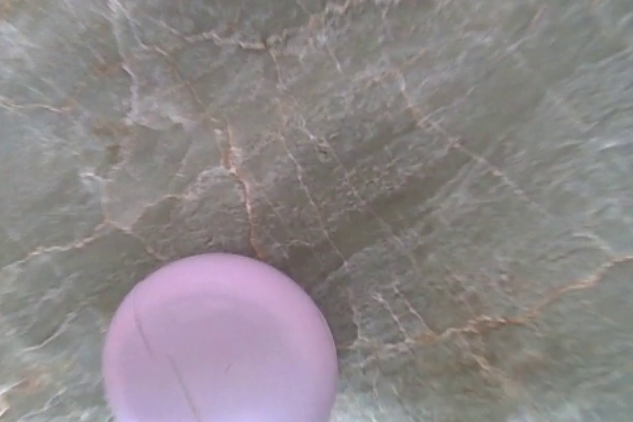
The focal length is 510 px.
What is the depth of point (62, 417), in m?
0.132
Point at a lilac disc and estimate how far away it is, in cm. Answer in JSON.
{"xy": [222, 367], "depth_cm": 10.1}
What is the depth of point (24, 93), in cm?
11.8
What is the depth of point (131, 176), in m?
0.116
